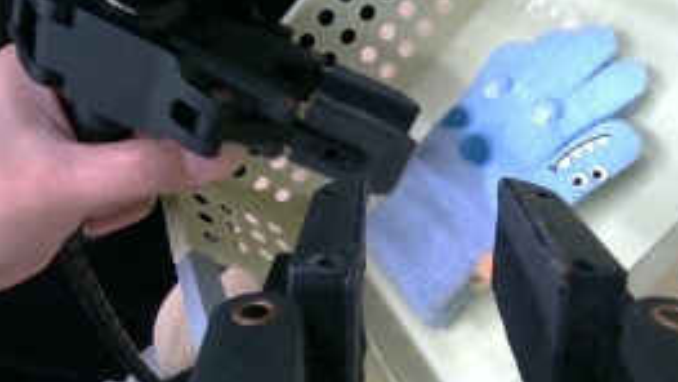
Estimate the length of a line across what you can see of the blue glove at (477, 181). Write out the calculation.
Physical size ≈ 12.7 cm
Edge pixels: (379, 267), (615, 62)
Apparent size = √((615 − 379)² + (267 − 62)²) = 313 px
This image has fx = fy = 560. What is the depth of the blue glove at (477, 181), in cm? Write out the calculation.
Depth = focal length × physical size / apparent size = 560 × 12.7 / 313 = 22.7 cm
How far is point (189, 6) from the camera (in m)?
0.20
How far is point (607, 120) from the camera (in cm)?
21.3
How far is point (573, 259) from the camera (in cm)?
7.4
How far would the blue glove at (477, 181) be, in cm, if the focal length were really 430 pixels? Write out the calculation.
Depth = focal length × physical size / apparent size = 430 × 12.7 / 313 = 17.4 cm
